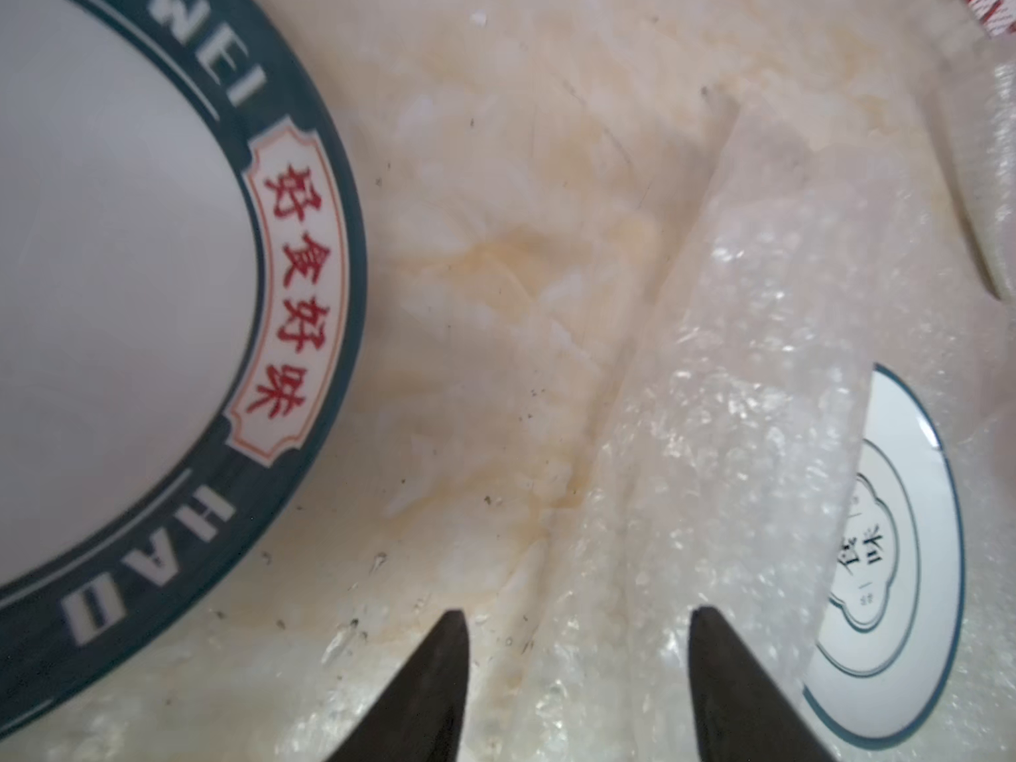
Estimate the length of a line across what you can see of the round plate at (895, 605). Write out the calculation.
Actual size ≈ 18.8 cm
Edges: (862, 746), (933, 426)
Size in the image = √((933 − 862)² + (746 − 426)²) = 328 px
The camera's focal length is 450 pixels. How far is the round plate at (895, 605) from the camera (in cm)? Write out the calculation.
Distance = focal length × actual size / size in the image = 450 × 18.8 / 328 = 25.8 cm
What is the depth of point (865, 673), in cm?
24.2
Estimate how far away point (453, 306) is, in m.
0.171
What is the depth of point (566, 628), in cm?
17.3
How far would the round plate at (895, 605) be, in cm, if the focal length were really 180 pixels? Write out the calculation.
Distance = focal length × actual size / size in the image = 180 × 18.8 / 328 = 10.3 cm
